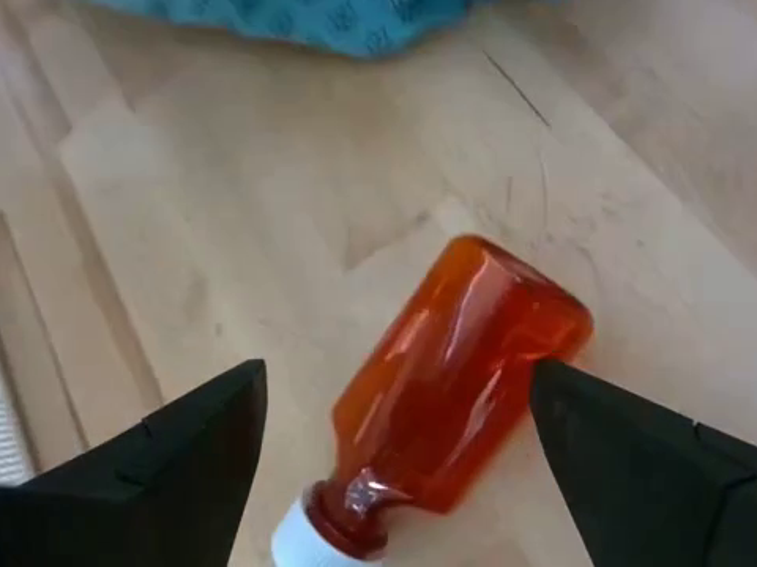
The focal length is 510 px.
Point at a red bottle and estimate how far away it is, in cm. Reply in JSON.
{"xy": [453, 386], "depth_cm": 12.9}
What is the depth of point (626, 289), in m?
0.142
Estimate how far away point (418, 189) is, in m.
0.171
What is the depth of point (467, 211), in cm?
16.3
